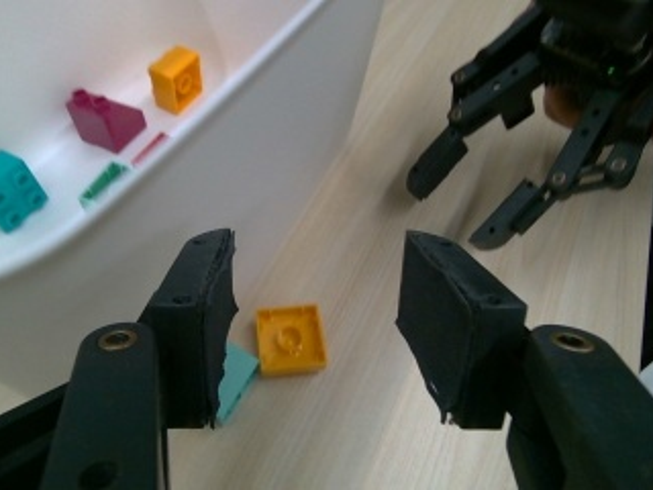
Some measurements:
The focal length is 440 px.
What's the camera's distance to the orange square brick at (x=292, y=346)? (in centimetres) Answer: Maybe 21.7 cm.
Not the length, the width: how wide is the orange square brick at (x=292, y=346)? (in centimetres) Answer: Probably around 3.2 cm.
